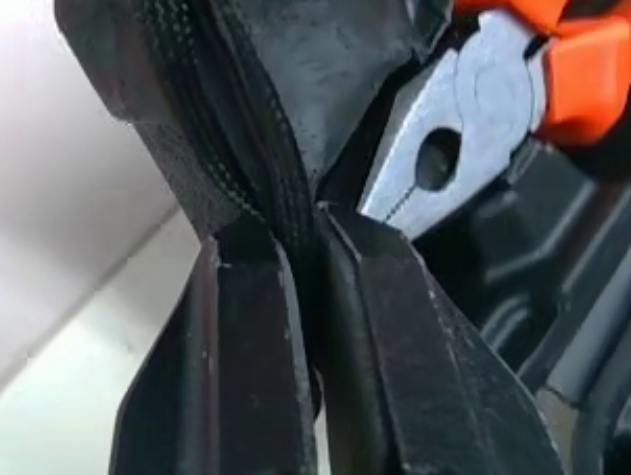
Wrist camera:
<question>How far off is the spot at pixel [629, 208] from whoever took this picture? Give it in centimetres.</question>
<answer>13.2 centimetres.</answer>
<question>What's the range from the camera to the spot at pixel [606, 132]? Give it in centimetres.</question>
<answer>14.4 centimetres.</answer>
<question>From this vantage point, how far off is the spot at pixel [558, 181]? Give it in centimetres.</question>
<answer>13.4 centimetres.</answer>
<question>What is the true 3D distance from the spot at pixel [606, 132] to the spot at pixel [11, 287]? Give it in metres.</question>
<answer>0.121 metres.</answer>
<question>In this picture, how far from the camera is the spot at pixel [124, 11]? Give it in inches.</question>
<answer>3.2 inches.</answer>
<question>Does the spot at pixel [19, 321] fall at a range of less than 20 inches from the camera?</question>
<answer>Yes.</answer>
